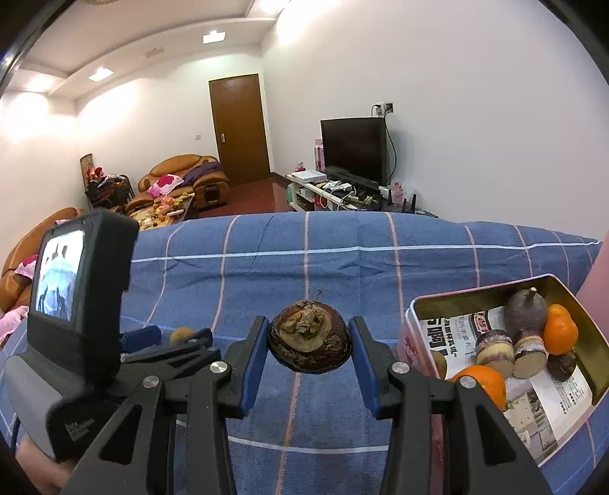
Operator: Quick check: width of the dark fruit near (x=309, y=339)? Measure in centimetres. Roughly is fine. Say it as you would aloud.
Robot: Four centimetres.
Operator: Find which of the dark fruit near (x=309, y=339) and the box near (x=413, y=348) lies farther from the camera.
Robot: The box.
